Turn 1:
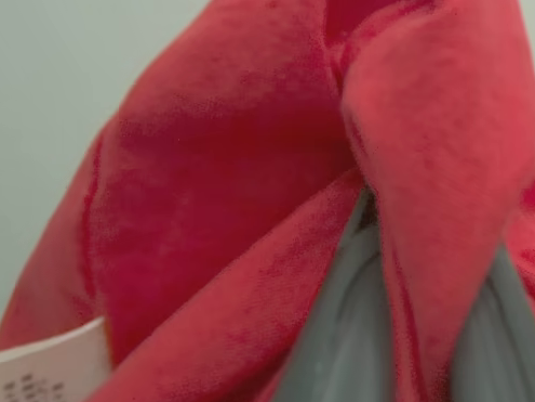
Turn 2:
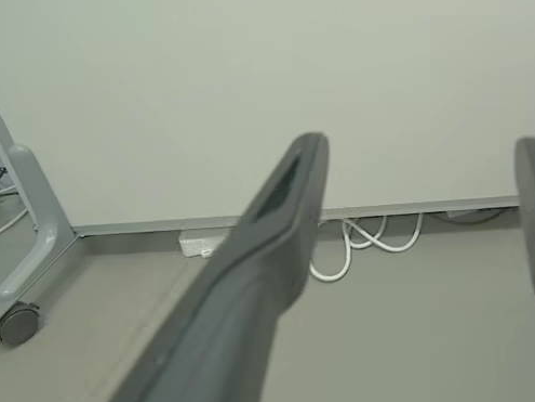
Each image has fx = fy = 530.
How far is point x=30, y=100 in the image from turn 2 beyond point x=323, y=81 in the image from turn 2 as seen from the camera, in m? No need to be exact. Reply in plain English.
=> Something like 0.17 m.
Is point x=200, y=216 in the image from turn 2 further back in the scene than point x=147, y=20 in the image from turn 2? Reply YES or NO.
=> YES
